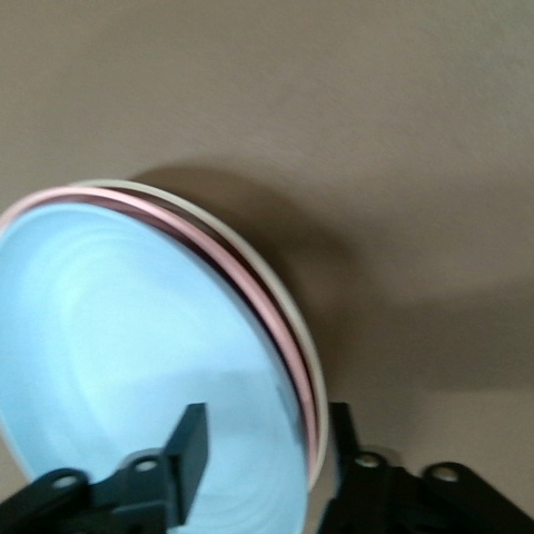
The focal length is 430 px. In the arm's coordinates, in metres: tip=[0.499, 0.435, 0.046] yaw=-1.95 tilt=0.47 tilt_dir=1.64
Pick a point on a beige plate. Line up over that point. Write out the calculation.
Beige plate: pixel (317, 375)
Going straight down, the gripper lands at: (284, 402)
Error right in the image ≈ 0.014 m
Error up in the image ≈ 0.016 m
Image right, in the arm's axes = (cos(yaw), sin(yaw)) = (cos(-1.95), sin(-1.95)) = (-0.370, -0.929)
Image up, in the arm's axes = (-sin(yaw), cos(yaw)) = (0.929, -0.370)
Move = error right × image right + error up × image up = 0.014 × (-0.370, -0.929) + 0.016 × (0.929, -0.370) = (0.010, -0.019) m
Target = tip + move = (0.499, 0.435) + (0.010, -0.019) = (0.509, 0.416) m
Length of the move = √(0.010² + (-0.019)²) = 0.021 m
Lined up before the move (within 0.02 m)? 0.021 ≥ 0.02, so no
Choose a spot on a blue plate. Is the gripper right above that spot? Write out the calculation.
Blue plate: pixel (126, 344)
Going straight down, the gripper lands at: (284, 402)
Error right in the image ≈ -0.091 m
Error up in the image ≈ 0.006 m
Image right, in the arm's axes = (cos(yaw), sin(yaw)) = (cos(-1.95), sin(-1.95)) = (-0.370, -0.929)
Image up, in the arm's axes = (-sin(yaw), cos(yaw)) = (0.929, -0.370)
Move = error right × image right + error up × image up = -0.091 × (-0.370, -0.929) + 0.006 × (0.929, -0.370) = (0.039, 0.082) m
Target = tip + move = (0.499, 0.435) + (0.039, 0.082) = (0.538, 0.517) m
Length of the move = √(0.039² + 0.082²) = 0.091 m
Lined up (within 0.02 m)? 0.091 ≥ 0.02, so no
